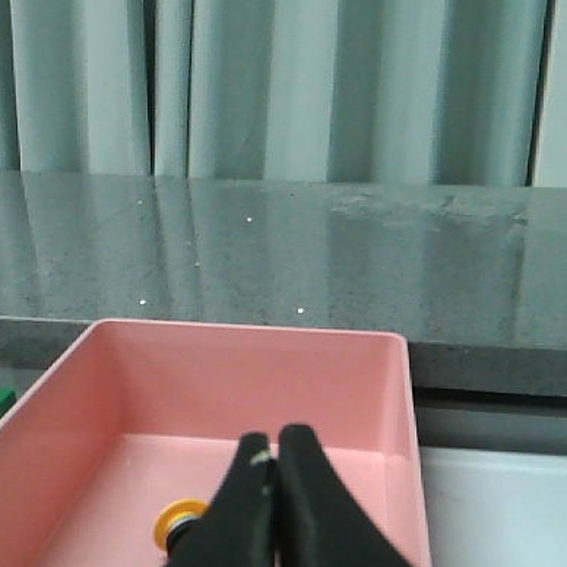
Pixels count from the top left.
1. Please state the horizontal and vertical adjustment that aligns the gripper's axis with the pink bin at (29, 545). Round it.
Shift 6 inches left and 9 inches down.
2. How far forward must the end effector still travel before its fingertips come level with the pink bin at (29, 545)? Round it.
10 inches along the approach axis.
